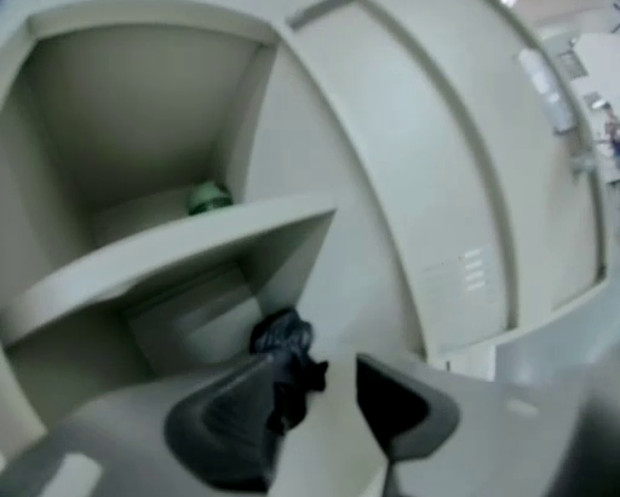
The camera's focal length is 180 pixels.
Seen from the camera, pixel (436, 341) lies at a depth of 6 inches.
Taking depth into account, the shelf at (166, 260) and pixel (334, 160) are 7 inches apart.
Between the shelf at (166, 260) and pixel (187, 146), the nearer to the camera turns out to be the shelf at (166, 260).
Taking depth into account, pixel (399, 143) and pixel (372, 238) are 4 inches apart.
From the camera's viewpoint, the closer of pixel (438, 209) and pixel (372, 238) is pixel (438, 209).
